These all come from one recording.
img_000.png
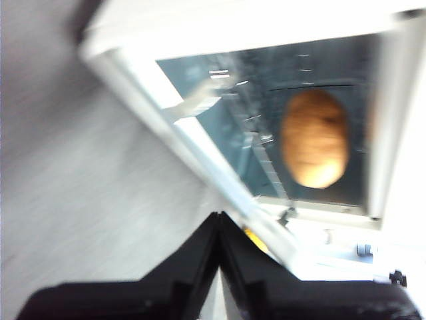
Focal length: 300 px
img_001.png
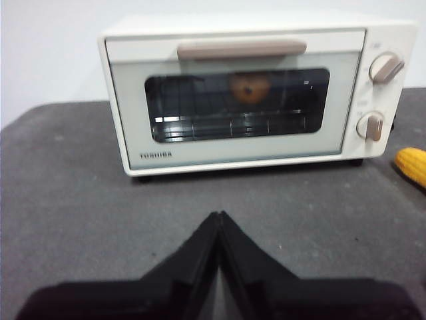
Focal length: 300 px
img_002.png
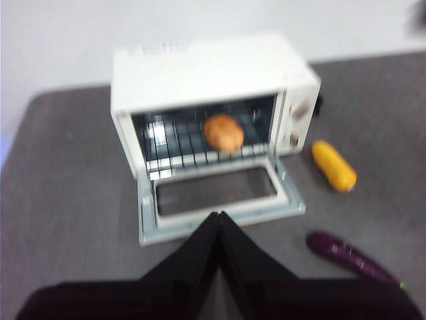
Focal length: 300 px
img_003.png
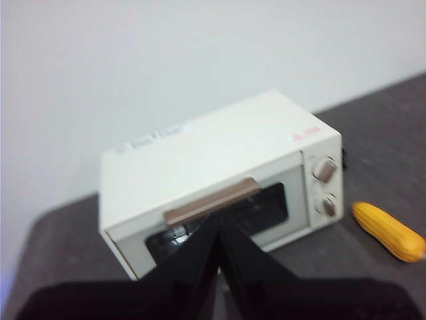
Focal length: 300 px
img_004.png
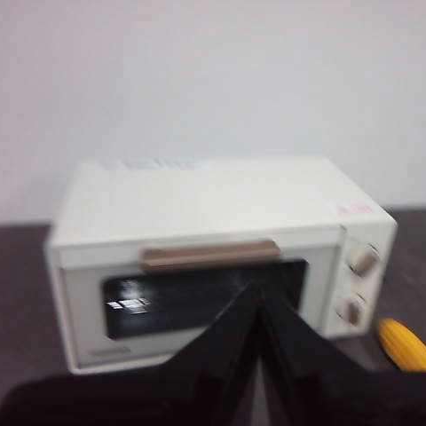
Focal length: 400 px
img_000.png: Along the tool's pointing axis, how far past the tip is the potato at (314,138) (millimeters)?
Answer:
141 millimetres
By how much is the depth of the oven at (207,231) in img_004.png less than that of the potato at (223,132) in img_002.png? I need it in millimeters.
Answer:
139 millimetres
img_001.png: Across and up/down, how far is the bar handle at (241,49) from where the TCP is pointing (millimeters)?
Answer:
Right: 23 millimetres / up: 69 millimetres
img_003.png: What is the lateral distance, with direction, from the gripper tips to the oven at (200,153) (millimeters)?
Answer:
Left: 29 millimetres
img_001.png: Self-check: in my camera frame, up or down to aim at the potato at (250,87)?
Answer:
Up
